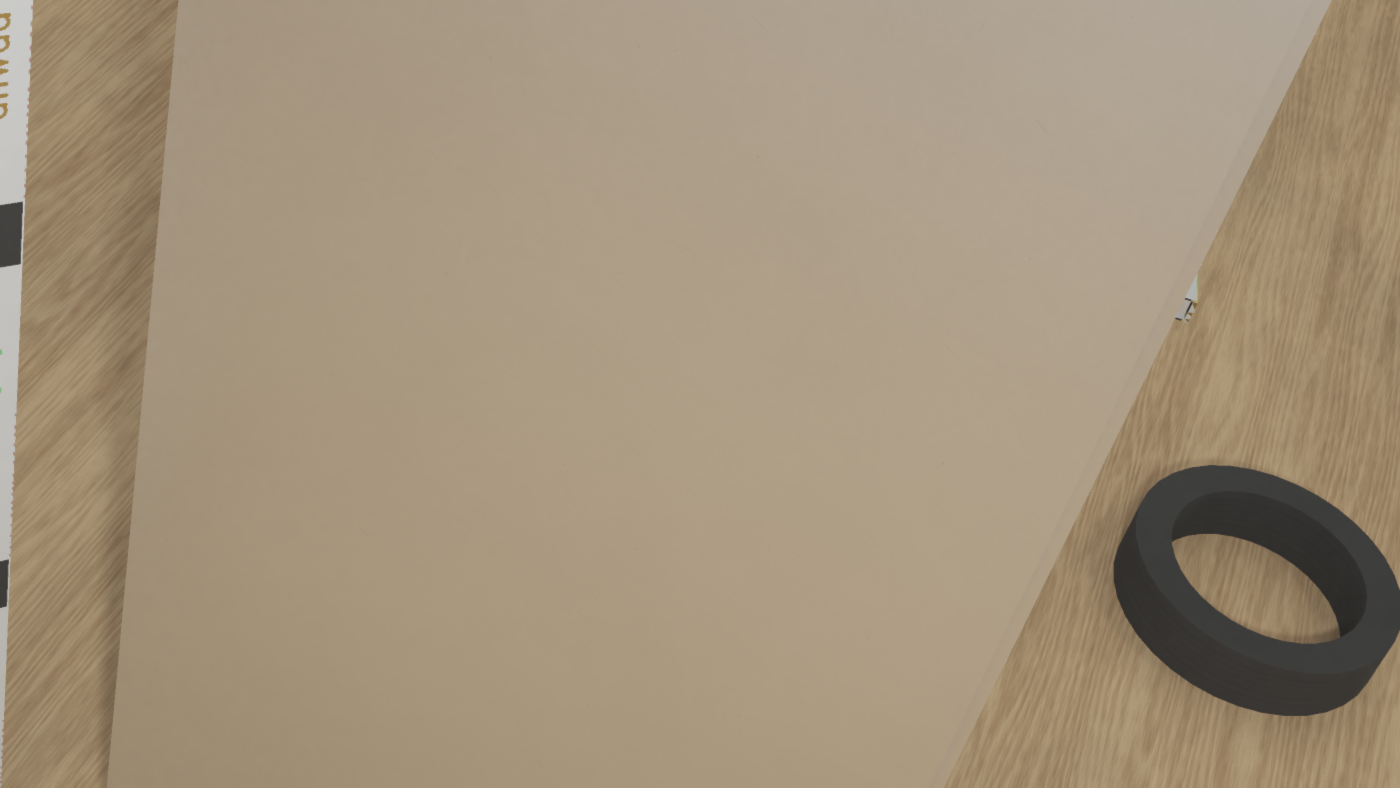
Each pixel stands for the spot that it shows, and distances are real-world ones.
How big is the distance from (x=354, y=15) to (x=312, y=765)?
0.225 meters

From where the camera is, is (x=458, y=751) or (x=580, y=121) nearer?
(x=580, y=121)

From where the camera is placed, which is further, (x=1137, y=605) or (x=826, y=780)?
(x=1137, y=605)

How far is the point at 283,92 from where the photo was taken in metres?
0.448

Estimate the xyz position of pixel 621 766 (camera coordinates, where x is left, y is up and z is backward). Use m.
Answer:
(0.019, -0.090, -0.542)

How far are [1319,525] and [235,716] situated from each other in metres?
0.455

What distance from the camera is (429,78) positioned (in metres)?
0.436

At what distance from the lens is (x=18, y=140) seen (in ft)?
1.604

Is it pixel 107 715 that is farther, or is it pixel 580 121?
pixel 107 715

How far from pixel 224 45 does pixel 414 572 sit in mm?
138

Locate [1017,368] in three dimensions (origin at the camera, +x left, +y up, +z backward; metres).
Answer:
(-0.062, 0.005, -0.437)

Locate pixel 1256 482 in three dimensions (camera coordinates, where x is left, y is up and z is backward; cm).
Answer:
(-21.5, -3.4, -86.5)

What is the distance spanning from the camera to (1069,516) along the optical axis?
1.509 ft

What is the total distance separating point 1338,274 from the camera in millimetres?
1027

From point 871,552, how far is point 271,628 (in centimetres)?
16.0

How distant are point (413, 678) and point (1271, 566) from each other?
0.435m

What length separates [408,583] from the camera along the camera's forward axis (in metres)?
0.525

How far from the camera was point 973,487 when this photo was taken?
45.9 cm

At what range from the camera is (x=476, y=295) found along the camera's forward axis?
466 millimetres

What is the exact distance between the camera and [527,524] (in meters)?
0.502

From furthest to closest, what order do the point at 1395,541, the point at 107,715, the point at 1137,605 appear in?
the point at 1395,541, the point at 1137,605, the point at 107,715

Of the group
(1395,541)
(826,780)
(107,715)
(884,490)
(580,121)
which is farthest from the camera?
(1395,541)

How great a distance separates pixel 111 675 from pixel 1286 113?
676 mm
